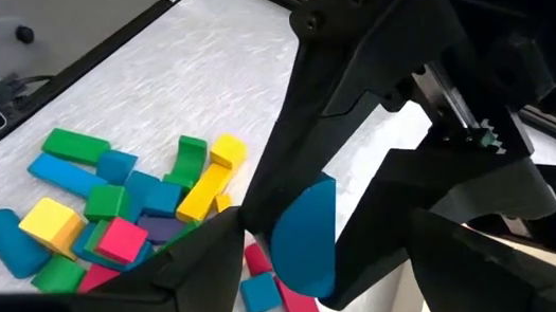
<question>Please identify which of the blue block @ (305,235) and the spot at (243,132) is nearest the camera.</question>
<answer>the blue block @ (305,235)</answer>
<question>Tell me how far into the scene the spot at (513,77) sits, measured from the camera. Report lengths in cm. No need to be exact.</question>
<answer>10 cm</answer>
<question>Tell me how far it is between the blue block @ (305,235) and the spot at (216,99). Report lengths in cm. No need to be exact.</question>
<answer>38 cm</answer>
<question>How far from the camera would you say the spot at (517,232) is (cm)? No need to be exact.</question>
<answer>14 cm</answer>
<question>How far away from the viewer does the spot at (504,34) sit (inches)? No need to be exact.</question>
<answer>4 in</answer>
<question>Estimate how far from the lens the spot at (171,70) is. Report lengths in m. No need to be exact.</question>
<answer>0.47 m</answer>
